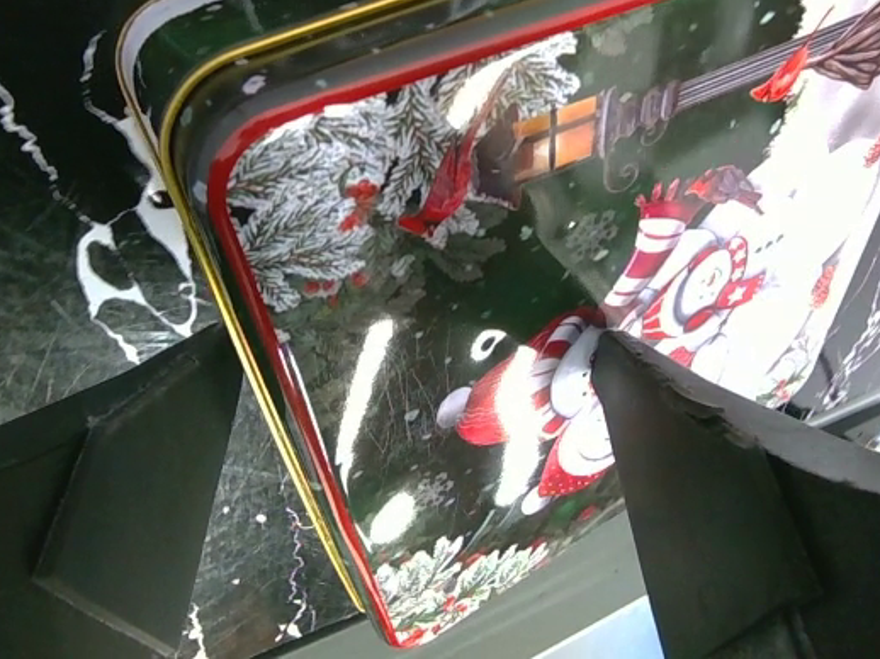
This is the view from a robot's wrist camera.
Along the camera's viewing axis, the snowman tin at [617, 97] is 11.0 cm out.
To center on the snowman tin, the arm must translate right.
